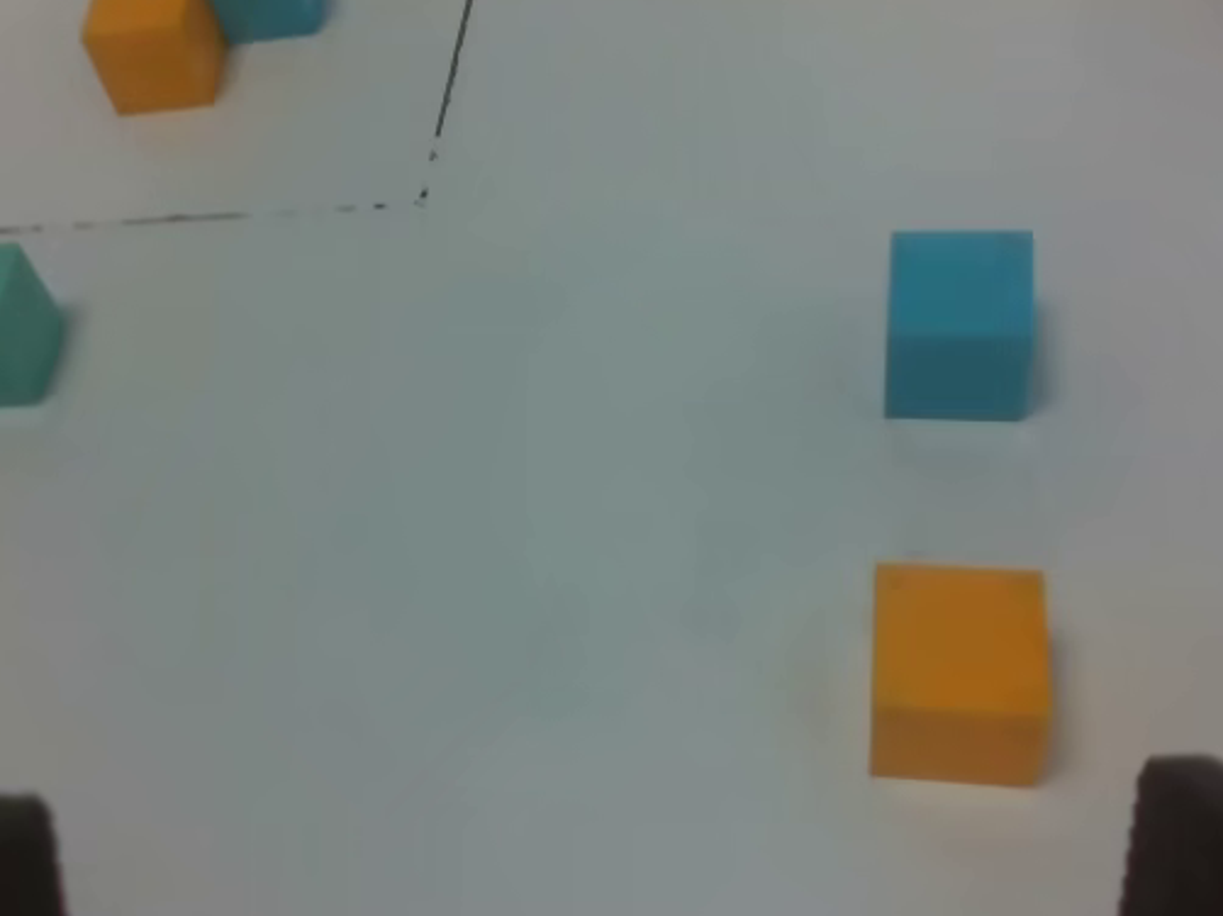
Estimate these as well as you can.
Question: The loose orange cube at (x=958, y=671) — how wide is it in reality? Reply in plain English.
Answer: Close to 40 mm.

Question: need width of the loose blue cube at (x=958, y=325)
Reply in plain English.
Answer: Something like 39 mm.

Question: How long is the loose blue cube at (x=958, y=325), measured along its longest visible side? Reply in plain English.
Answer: About 55 mm.

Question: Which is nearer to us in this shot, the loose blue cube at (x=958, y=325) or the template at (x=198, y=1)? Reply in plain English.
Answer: Should be the loose blue cube.

